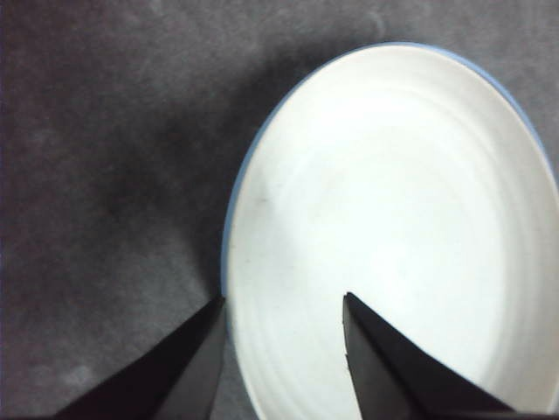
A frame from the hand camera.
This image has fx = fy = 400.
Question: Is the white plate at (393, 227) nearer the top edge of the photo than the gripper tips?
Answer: Yes

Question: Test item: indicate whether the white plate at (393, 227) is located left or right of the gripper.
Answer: Right

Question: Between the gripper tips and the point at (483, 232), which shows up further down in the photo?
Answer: The gripper tips

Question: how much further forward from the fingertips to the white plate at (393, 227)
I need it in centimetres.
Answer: 8.3 centimetres

